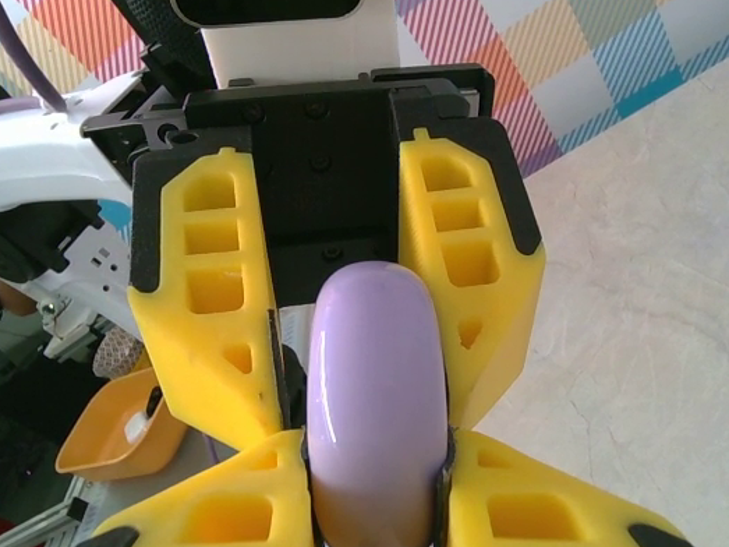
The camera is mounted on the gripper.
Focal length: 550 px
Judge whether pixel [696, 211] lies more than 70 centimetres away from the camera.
No.
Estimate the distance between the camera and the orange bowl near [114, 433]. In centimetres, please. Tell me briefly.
The orange bowl near [114, 433] sits 91.6 centimetres from the camera.
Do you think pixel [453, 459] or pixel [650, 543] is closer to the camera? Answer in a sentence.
Of pixel [453, 459] and pixel [650, 543], the lower depth value goes to pixel [650, 543].
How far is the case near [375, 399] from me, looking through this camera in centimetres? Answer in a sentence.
The case near [375, 399] has a depth from the camera of 7.3 centimetres.
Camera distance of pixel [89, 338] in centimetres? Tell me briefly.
Pixel [89, 338] sits 139.9 centimetres from the camera.
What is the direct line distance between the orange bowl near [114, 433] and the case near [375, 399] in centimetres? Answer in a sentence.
The vector from the orange bowl near [114, 433] to the case near [375, 399] has a length of 97.2 centimetres.
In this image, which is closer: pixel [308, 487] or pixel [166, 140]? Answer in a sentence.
Looking at pixel [308, 487] and pixel [166, 140], what sits nearer the lens is pixel [308, 487].
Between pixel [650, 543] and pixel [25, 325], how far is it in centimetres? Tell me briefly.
The distance of pixel [25, 325] from pixel [650, 543] is about 407.7 centimetres.
